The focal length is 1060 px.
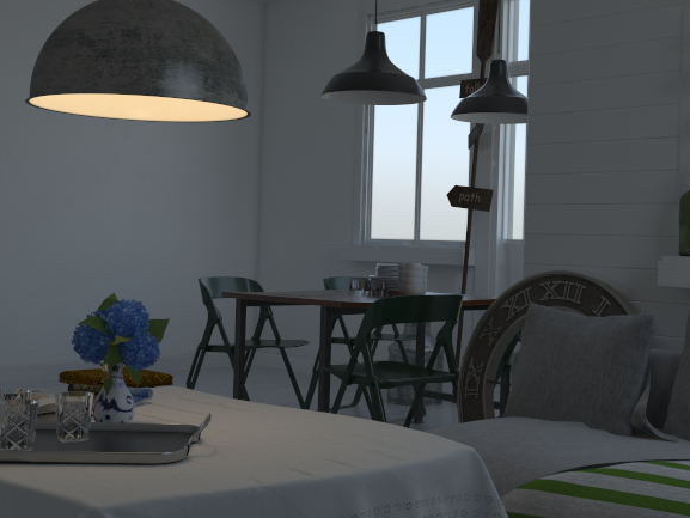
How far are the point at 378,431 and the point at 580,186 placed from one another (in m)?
2.43

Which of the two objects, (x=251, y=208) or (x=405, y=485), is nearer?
(x=405, y=485)

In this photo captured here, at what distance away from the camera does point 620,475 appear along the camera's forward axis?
3.37m

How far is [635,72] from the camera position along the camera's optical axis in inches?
188

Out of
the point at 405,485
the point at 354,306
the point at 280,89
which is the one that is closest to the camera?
the point at 405,485

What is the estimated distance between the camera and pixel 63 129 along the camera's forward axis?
9.29 meters

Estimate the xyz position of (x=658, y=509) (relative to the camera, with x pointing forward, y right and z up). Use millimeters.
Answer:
(3141, 939, -750)

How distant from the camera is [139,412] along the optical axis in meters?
3.25

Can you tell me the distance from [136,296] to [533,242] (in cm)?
543

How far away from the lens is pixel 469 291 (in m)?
8.62

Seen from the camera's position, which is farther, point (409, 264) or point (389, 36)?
point (389, 36)

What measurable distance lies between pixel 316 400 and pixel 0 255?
9.54 ft

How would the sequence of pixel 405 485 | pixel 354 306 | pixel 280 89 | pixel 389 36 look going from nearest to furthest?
pixel 405 485 → pixel 354 306 → pixel 389 36 → pixel 280 89

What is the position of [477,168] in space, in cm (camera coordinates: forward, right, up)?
(855, 108, 74)

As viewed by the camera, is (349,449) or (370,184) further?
(370,184)

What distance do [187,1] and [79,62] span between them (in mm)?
7681

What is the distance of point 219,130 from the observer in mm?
10371

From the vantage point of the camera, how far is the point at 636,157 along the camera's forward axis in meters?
4.77

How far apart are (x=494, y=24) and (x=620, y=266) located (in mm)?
4028

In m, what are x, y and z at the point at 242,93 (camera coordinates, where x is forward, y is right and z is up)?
(2.89, -0.28, 0.45)

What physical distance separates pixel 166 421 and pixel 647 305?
8.21ft

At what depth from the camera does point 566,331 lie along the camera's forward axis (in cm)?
436

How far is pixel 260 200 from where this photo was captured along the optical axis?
10692 millimetres
